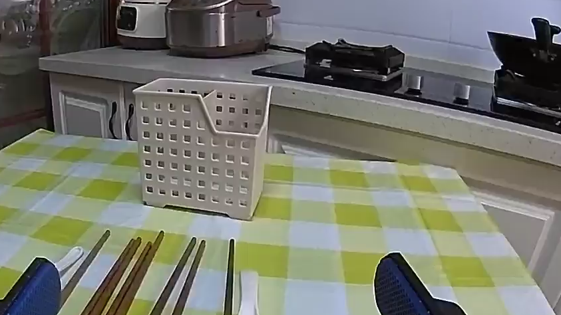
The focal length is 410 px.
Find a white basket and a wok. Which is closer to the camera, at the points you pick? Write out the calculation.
White basket: at (203, 133), depth ≈ 45.5 cm
Wok: at (548, 64), depth ≈ 61.4 cm
Depths: 45.5 < 61.4
Closer to the camera: white basket
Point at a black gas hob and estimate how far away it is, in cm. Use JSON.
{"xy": [510, 100], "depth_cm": 70.8}
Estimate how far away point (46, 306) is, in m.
0.098
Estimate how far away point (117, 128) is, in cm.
112.6
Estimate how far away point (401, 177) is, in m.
0.606
